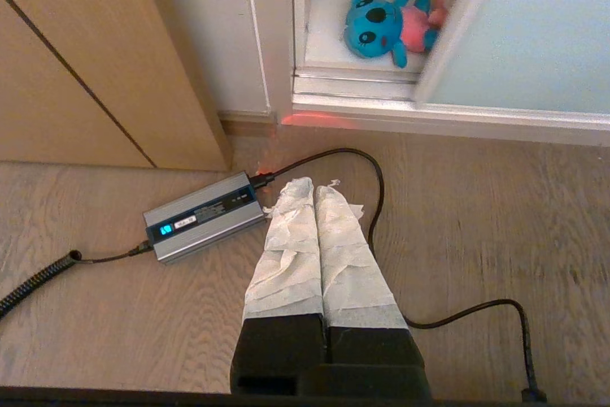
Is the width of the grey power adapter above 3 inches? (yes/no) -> Yes.
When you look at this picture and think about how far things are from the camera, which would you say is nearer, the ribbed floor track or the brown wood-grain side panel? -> The brown wood-grain side panel.
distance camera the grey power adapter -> 28.3 inches.
